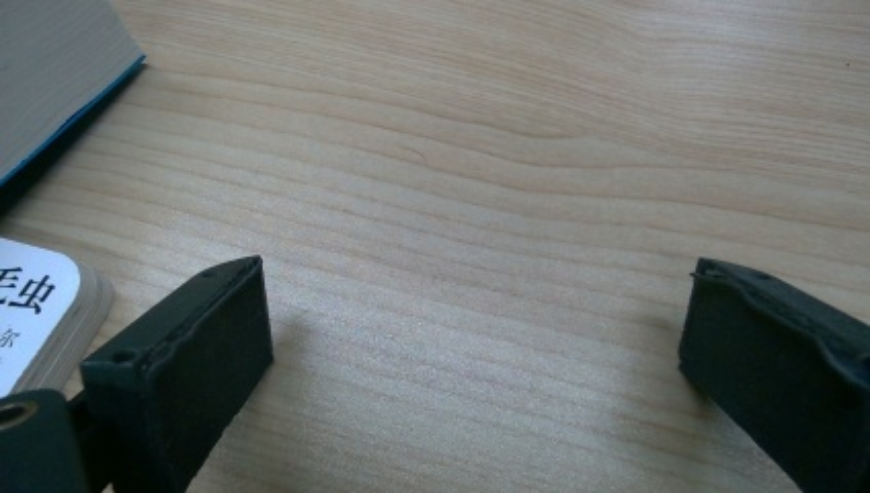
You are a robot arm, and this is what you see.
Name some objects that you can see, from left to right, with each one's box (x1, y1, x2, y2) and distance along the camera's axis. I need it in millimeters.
1. thick blue book: [0, 0, 144, 185]; 112 mm
2. white card stack: [0, 238, 113, 396]; 91 mm

